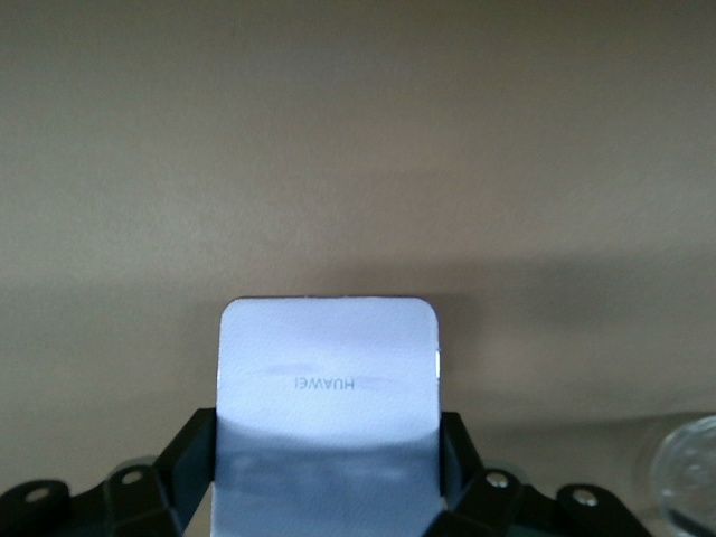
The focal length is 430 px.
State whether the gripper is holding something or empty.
holding something

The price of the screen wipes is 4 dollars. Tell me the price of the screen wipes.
The screen wipes cost 4 dollars.

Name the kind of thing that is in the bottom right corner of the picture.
a clear, rounded object

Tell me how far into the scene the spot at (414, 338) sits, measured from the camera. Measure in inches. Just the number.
6

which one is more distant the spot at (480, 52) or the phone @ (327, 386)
spot at (480, 52)

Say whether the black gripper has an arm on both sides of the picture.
yes

